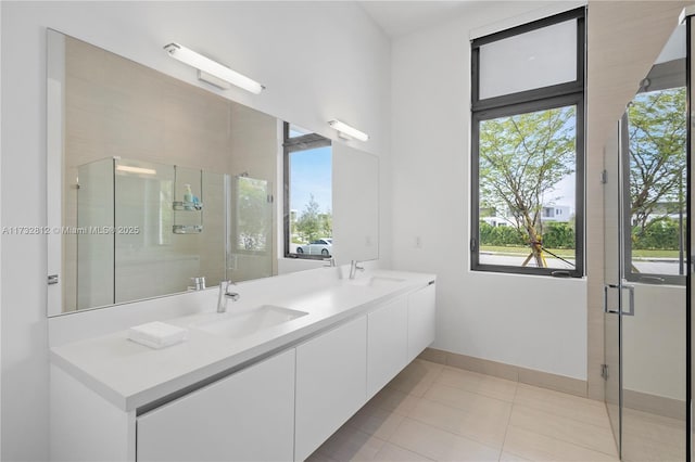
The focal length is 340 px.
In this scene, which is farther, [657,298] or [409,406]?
[409,406]

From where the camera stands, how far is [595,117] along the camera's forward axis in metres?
2.33

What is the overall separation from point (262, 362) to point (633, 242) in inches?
65.5

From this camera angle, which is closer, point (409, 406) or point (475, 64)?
point (409, 406)

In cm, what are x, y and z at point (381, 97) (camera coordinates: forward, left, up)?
(309, -32, 124)

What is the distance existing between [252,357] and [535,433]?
1.85 metres

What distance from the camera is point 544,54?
264 cm

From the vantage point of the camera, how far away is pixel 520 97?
2705 millimetres

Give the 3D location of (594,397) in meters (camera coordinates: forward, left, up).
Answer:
(2.36, -1.74, -1.17)

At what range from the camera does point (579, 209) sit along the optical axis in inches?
98.2

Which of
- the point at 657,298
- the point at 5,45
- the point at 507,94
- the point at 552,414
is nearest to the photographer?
the point at 5,45

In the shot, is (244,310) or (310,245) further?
(310,245)

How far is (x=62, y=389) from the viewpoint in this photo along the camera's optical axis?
3.36 feet

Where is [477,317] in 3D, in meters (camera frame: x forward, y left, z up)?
(2.80, -1.08, -0.72)

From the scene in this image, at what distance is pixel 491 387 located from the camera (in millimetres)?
2543

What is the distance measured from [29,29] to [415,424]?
2.51 metres

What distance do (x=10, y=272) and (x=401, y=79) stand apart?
3.06 metres

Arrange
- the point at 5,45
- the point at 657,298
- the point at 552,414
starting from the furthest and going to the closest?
1. the point at 552,414
2. the point at 657,298
3. the point at 5,45

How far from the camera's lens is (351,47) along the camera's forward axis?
2.65 meters

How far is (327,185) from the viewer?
7.91 feet

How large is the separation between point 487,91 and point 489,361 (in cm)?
227

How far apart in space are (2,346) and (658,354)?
221 cm

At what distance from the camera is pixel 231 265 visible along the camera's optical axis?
168cm
